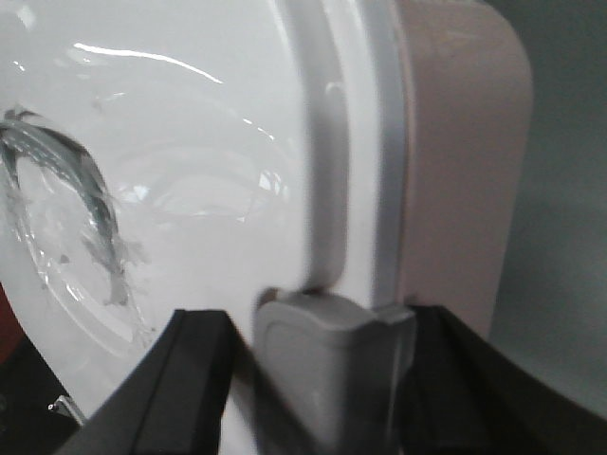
The distance between the lens and pixel (376,418) is 94 mm.
The scene depth at pixel (147,391) is 80 mm.
Pixel (79,64) and pixel (257,44) differ in depth, and the closer of them is pixel (257,44).
The distance from the camera to pixel (105,19) is 119 mm.
